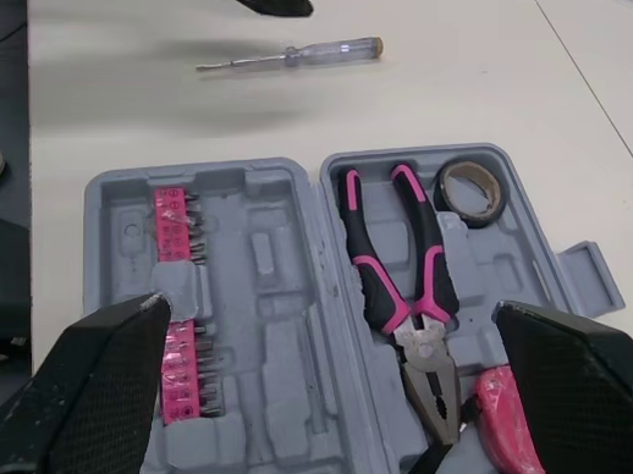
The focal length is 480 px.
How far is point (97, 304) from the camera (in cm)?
22.9
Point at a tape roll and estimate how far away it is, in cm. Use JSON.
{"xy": [472, 171], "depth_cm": 29.4}
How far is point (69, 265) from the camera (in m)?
0.25
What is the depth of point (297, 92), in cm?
32.5
